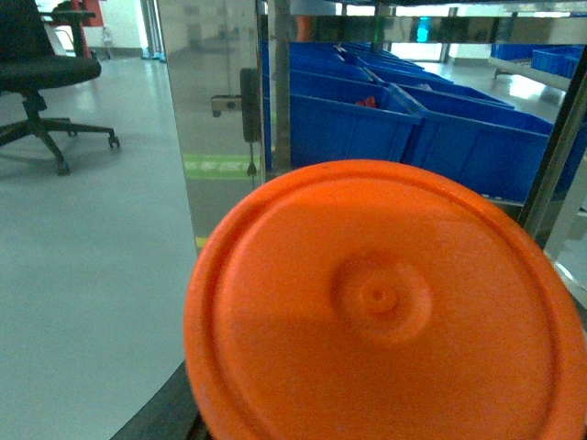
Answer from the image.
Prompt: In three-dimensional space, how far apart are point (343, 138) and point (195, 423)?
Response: 32 in

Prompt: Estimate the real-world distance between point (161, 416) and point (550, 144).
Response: 36 in

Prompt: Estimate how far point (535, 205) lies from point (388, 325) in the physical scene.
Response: 35 in

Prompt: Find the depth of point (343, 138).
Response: 32 in

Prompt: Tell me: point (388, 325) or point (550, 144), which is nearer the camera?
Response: point (388, 325)

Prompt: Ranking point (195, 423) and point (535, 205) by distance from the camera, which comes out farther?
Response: point (535, 205)

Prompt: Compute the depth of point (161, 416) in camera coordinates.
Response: 3 in

